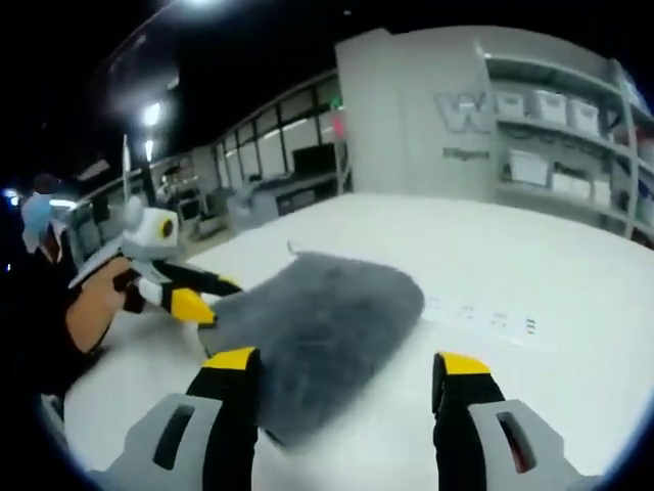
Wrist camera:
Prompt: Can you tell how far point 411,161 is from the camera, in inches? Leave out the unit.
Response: 89.6

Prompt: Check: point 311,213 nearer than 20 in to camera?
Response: no

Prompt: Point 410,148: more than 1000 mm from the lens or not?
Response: yes

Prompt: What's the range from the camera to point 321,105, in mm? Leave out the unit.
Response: 3042

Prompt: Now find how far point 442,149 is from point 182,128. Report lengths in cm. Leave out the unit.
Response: 526.6

